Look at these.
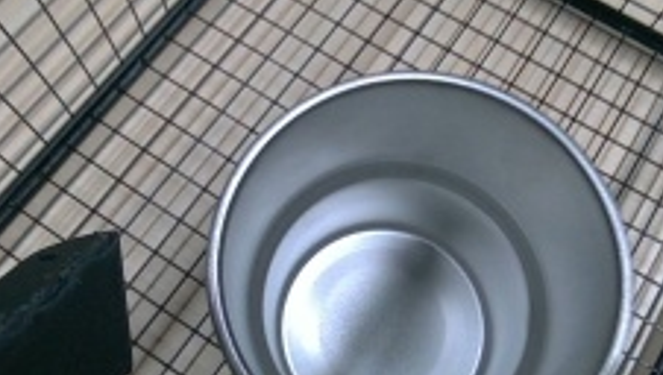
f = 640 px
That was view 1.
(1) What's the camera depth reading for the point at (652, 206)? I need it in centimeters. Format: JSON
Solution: {"estimate_cm": 21.8}
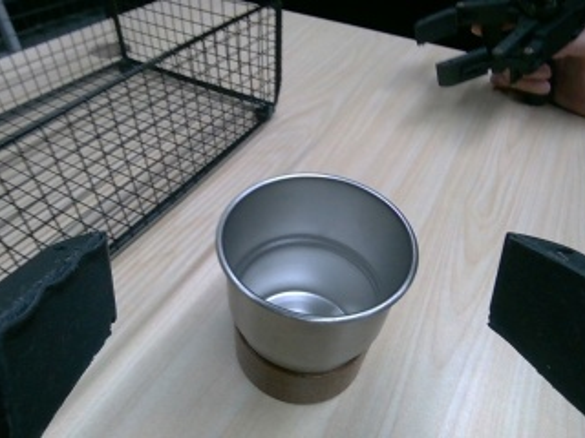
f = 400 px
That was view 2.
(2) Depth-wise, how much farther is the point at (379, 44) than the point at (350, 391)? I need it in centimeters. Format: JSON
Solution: {"estimate_cm": 32.4}
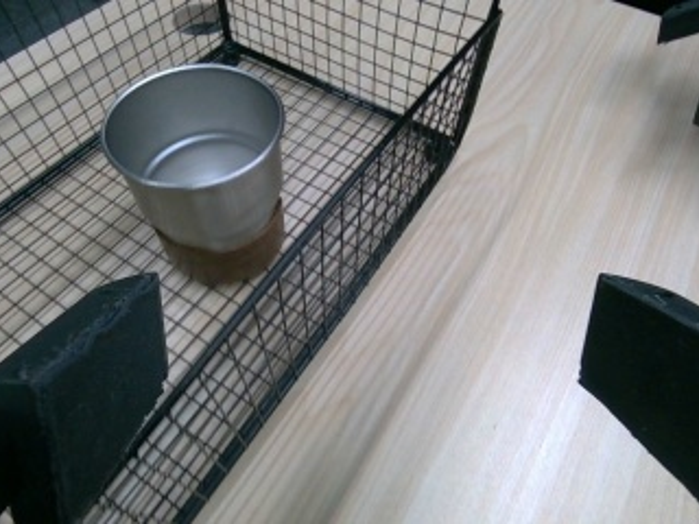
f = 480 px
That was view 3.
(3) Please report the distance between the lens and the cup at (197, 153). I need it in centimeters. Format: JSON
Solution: {"estimate_cm": 24.7}
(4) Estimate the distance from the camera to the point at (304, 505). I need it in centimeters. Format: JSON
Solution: {"estimate_cm": 21.0}
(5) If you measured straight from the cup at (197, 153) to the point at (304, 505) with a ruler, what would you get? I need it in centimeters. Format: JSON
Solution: {"estimate_cm": 18.0}
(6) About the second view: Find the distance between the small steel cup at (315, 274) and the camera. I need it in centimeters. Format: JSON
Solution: {"estimate_cm": 22.6}
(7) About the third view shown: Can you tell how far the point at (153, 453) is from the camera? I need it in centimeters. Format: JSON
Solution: {"estimate_cm": 21.3}
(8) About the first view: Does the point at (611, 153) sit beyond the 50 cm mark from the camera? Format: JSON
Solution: {"estimate": false}
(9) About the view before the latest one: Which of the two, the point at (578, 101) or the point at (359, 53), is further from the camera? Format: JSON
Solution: {"estimate": "point at (359, 53)"}
